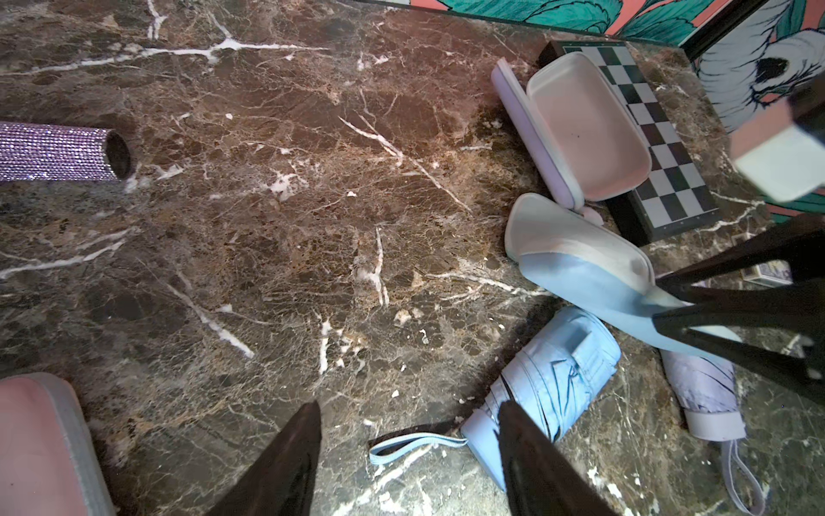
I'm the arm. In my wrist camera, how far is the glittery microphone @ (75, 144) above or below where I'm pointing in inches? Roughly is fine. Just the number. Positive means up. 2
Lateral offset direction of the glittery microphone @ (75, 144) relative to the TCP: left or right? left
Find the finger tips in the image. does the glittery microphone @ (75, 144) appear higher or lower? Higher.
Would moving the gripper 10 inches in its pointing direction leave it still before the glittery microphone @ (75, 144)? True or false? False.
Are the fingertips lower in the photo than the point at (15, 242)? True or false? True.
